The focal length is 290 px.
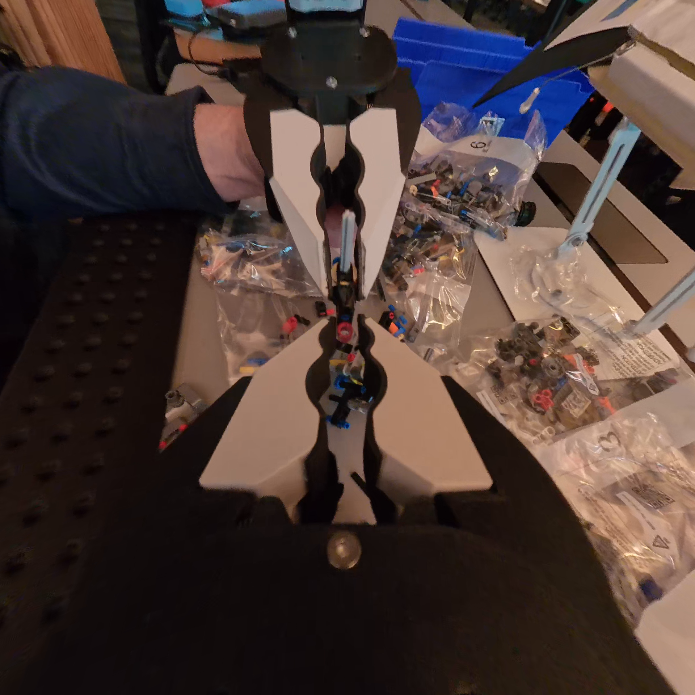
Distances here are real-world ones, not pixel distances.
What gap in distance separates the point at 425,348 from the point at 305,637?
246 mm

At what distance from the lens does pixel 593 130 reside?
195.1 centimetres

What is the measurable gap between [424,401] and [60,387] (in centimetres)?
23.9

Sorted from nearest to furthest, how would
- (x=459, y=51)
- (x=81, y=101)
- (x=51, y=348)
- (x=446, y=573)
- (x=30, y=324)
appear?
(x=446, y=573)
(x=51, y=348)
(x=81, y=101)
(x=30, y=324)
(x=459, y=51)

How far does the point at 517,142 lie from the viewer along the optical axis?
37.3 cm

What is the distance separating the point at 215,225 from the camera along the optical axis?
30.4 centimetres

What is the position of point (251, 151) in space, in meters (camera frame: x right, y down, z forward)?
(-0.078, -0.159, 0.236)

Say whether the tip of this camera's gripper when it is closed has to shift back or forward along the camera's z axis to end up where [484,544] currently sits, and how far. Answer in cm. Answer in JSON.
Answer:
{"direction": "back", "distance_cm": 10.2}

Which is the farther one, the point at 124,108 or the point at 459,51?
the point at 459,51

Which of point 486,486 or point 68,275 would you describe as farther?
point 68,275

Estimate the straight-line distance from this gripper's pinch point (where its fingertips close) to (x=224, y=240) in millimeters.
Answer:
159

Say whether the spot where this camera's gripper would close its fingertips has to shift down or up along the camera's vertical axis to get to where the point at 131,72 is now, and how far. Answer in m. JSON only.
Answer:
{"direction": "up", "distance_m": 1.869}

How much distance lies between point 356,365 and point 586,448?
194 mm

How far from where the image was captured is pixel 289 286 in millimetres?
263

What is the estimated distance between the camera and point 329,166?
0.587ft

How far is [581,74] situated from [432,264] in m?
0.483

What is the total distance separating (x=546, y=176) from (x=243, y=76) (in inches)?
21.06

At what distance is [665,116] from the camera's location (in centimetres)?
20.5

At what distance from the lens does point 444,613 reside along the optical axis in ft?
0.140

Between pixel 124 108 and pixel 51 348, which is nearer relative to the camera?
pixel 51 348

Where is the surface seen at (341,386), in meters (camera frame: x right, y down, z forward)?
(-0.004, 0.028, 0.211)

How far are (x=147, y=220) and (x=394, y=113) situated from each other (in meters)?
0.256

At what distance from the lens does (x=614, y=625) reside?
4.5cm

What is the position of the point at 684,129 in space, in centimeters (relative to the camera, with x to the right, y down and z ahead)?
(22.5, -14.5, 19.4)

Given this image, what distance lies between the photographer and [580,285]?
1.030 ft

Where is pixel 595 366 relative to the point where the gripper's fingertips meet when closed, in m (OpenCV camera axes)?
(0.232, 0.032, 0.121)

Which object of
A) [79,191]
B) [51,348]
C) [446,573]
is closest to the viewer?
[446,573]
